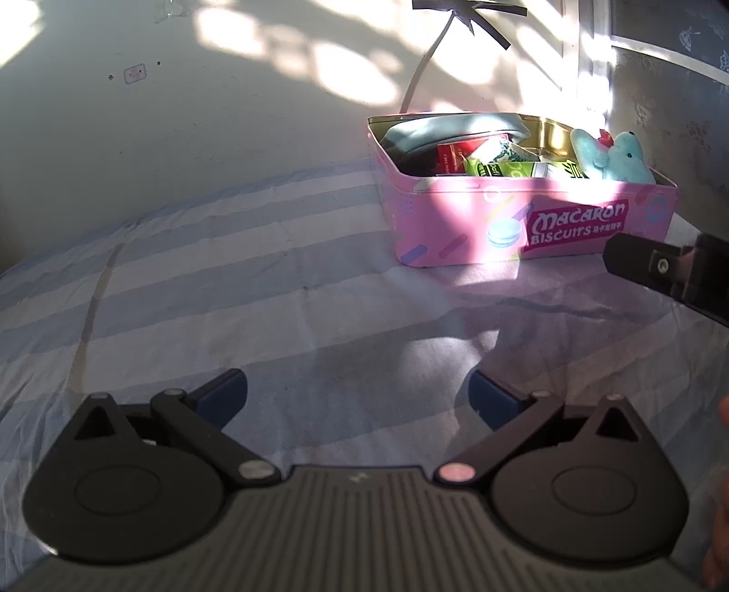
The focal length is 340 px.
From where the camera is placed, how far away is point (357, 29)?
38.3 centimetres

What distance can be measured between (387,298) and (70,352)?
275 mm

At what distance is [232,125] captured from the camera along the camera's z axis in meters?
0.42

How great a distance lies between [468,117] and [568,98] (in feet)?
1.22

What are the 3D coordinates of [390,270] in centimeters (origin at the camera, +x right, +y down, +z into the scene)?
(2.5, -1.8, 25.8)

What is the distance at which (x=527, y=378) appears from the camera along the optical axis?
17.2cm

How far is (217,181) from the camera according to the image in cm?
47.0

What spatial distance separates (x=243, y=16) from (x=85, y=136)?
291 mm

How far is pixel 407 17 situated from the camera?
1.262 feet

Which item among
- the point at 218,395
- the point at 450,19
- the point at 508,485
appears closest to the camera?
the point at 508,485

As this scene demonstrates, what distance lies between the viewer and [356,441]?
15.7 centimetres

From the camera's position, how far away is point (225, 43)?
34.6 centimetres

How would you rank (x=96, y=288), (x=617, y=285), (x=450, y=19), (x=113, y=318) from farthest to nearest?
(x=450, y=19), (x=96, y=288), (x=113, y=318), (x=617, y=285)

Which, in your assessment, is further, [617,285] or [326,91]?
[326,91]

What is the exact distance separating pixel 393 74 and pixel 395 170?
1.073 feet

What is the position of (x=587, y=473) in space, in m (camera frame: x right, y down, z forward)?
(0.047, 0.037, 0.050)

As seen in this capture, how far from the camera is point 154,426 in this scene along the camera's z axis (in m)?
0.08

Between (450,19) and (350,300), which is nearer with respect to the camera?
(350,300)

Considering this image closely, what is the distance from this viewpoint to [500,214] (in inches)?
8.87

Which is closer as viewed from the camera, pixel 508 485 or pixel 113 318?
pixel 508 485

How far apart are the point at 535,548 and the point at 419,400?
5.33 inches

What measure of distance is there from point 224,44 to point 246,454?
49.5 cm

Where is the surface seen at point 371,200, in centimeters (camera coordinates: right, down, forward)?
(1.5, -10.3, 36.5)
